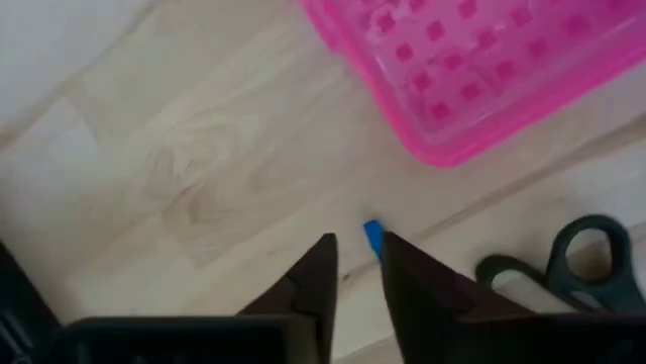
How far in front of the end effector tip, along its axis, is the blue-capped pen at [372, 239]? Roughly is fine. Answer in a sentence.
The blue-capped pen at [372, 239] is 7 cm ahead.
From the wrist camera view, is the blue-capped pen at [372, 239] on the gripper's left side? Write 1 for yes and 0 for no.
0
